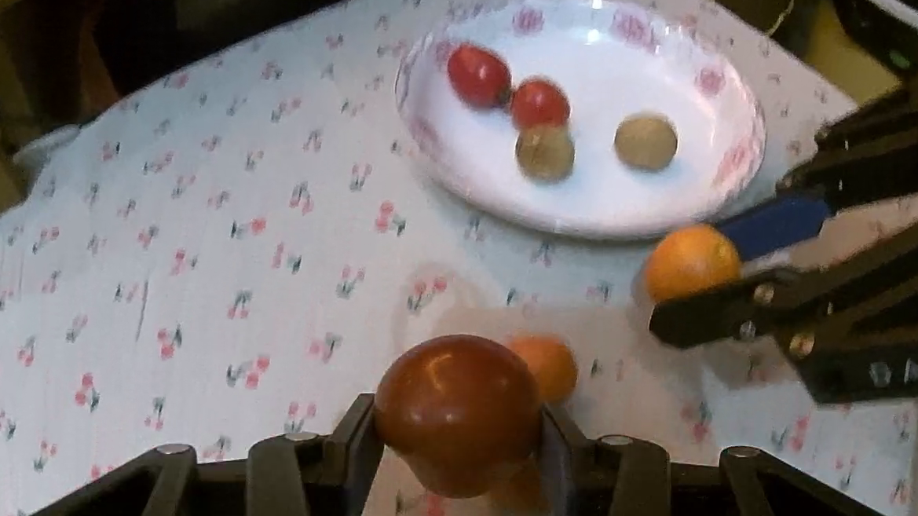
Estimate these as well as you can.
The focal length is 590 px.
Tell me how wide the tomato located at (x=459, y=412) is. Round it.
I'd put it at 4 cm.
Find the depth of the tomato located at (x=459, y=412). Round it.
Maybe 13 cm.
